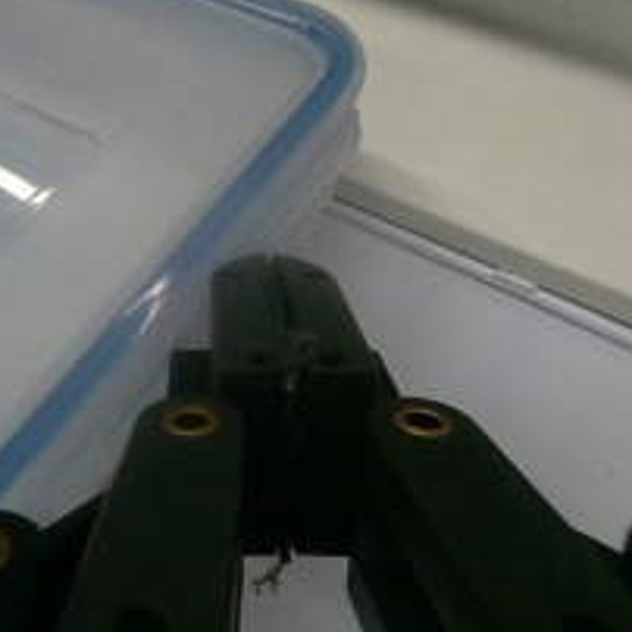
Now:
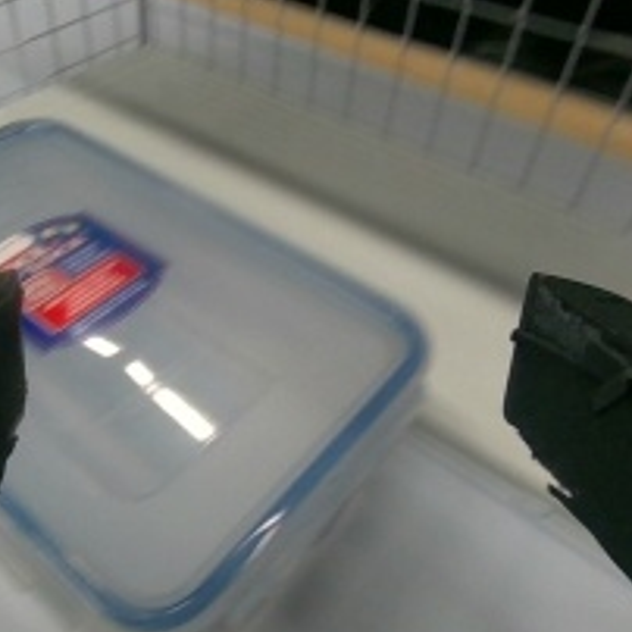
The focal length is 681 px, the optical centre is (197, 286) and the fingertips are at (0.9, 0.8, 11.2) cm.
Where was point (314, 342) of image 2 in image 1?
[184, 72]
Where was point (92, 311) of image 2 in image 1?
out of view
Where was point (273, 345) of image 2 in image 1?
[121, 84]
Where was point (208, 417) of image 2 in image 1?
[15, 196]
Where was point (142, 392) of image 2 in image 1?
out of view
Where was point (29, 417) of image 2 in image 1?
out of view
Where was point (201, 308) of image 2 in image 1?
[6, 50]
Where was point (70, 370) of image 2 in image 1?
out of view
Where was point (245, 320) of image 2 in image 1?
[77, 55]
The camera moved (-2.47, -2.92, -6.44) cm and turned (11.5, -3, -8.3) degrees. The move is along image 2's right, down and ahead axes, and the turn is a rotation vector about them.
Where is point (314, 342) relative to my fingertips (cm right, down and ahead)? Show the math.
In image 1: (184, 72)
Lens distortion: small
Corrected for the turn = (184, 72) rotated by (-11.5, 3, 8.3) degrees = (240, 217)
Parallax in y = 217 − 342 = -125 px
Pixels from centre = 217 − 286 = -69 px
Depth = (focal length × move down − pixels from centre × move ahead) ÷ parallax = (681 × (-2.92) − (-69) × (-6.44)) ÷ (-125) = (-1988.52 − 444.36) ÷ (-125) = -2432.88 ÷ (-125) = 19.5 cm
Right of the camera = (x − centre x) × depth ÷ focal length = (314 − 197) × 19.5 ÷ 681 = 3.4 cm
Down from the camera = (y − centre y) × depth ÷ focal length = (342 − 286) × 19.5 ÷ 681 = 1.6 cm
Offset = (right, down, depth) − fingertips = (3.4, 1.6, 19.5) − (0.9, 0.8, 11.2) = (2.5, 0.8, 8.3) cm
Between the fingers? no
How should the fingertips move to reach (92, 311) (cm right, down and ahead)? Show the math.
In image 1: out of view, so can't triangulate
Estimated depth ≈ 19.8 cm
Right of the camera = (x − centre x) × depth ÷ focal length = (92 − 197) × 19.8 ÷ 681 = -3.1 cm
Down from the camera = (y − centre y) × depth ÷ focal length = (311 − 286) × 19.8 ÷ 681 = 0.7 cm
Offset = (right, down, depth) − fingertips = (-3.1, 0.7, 19.8) − (0.9, 0.8, 11.2) = (-4.0, -0.1, 8.6) cm
Between the fingers? no
